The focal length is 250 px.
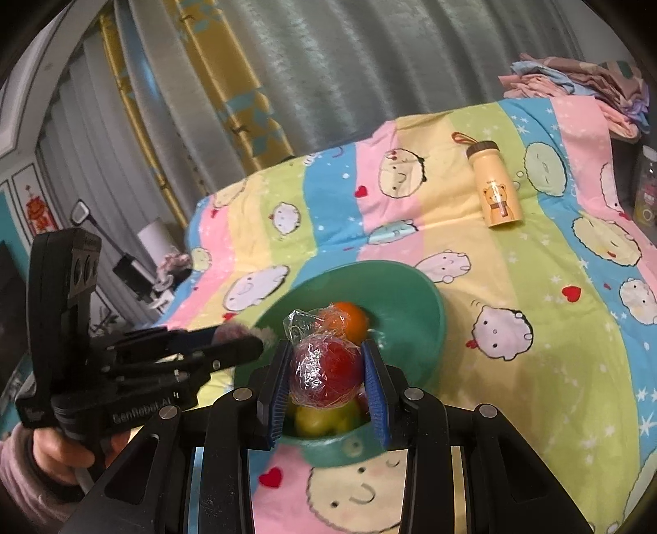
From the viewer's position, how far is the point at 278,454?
20.6 cm

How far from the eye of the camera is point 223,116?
2.752ft

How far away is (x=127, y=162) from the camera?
1007 millimetres

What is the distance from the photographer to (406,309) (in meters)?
0.258

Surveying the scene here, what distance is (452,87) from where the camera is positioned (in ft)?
1.979

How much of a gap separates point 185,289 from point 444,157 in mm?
728

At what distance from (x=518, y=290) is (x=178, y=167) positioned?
4.157ft

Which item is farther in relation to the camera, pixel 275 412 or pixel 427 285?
pixel 427 285

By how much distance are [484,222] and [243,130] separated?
2.949 feet

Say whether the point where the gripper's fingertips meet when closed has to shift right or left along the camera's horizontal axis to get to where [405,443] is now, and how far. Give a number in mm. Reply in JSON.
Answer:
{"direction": "right", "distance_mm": 22}

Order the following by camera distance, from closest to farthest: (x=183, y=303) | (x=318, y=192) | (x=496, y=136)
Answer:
1. (x=496, y=136)
2. (x=318, y=192)
3. (x=183, y=303)

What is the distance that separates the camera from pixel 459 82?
0.581m

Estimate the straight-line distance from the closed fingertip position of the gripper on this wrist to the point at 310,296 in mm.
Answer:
179

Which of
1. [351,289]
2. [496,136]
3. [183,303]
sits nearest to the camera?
[351,289]

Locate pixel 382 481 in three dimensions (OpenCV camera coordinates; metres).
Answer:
(0.044, 0.157, 0.149)

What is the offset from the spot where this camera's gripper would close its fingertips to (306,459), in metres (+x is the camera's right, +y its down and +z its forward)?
(-0.013, 0.076, 0.002)

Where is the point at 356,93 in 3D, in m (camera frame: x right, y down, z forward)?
(0.104, -0.653, 0.705)

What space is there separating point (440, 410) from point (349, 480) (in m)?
0.158

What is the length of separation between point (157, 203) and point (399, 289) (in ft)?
4.692

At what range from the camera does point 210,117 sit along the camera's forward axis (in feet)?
2.833

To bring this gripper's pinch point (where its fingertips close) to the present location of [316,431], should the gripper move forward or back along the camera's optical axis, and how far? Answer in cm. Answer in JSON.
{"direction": "forward", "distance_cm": 3.3}

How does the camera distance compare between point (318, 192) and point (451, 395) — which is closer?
point (451, 395)

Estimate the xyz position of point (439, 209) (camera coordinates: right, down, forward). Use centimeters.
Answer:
(21.2, -13.3, 42.7)

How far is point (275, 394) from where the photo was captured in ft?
0.258

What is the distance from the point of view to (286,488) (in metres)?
0.171

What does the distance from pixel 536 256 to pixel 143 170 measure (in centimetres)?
163.5

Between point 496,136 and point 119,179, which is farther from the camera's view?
point 119,179
